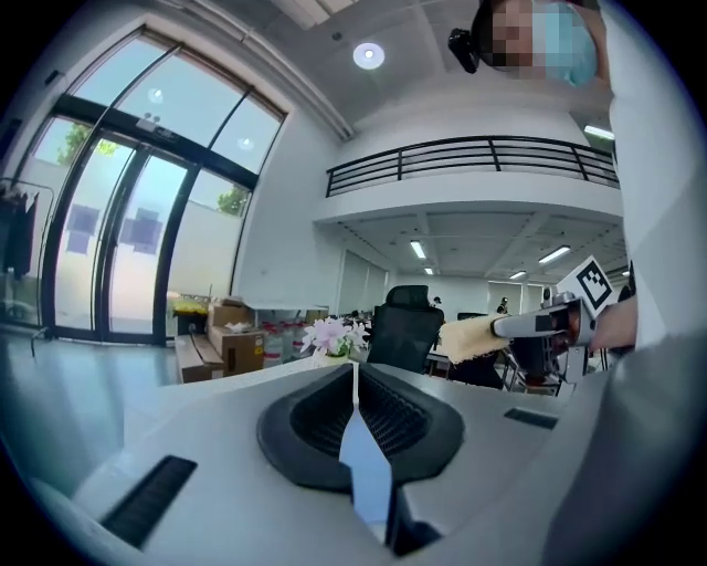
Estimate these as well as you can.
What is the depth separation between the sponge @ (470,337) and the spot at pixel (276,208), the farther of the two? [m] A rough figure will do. 2.3 m.
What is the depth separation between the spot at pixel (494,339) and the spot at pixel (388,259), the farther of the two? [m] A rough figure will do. 5.8 m.
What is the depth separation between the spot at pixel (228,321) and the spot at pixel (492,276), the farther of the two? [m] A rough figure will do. 3.2 m.
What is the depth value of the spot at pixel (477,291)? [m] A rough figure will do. 5.0 m.
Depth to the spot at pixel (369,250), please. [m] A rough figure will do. 5.0 m.
